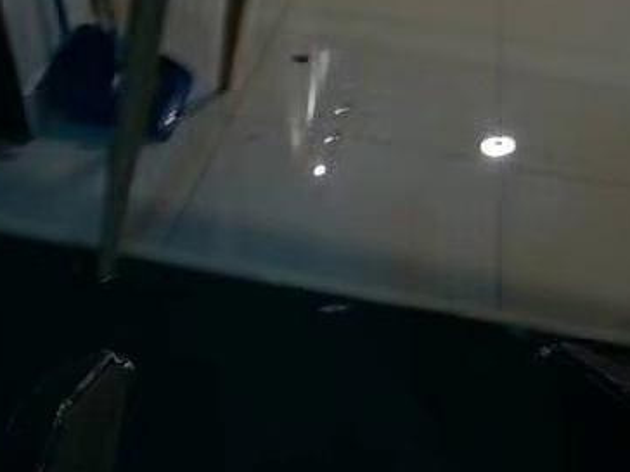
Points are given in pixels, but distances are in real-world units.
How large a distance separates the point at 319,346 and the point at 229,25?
720 millimetres

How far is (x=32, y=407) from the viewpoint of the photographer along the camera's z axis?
9.6 centimetres

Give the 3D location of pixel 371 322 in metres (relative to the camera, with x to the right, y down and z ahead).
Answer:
(0.086, 0.133, 1.087)

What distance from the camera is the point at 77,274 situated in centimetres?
112.4

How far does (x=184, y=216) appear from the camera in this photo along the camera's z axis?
4.095 ft

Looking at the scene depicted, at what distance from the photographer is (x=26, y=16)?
4.242 ft

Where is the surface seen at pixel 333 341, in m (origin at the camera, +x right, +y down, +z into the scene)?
(0.027, 0.158, 1.055)

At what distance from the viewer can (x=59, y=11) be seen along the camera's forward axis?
55.03 inches

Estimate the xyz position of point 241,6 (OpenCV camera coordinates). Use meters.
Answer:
(-0.142, -0.441, 1.393)

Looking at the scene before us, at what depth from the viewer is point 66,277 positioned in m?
1.115

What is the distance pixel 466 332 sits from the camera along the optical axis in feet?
3.560

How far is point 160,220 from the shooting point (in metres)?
1.236

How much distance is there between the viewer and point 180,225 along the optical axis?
123.2 centimetres
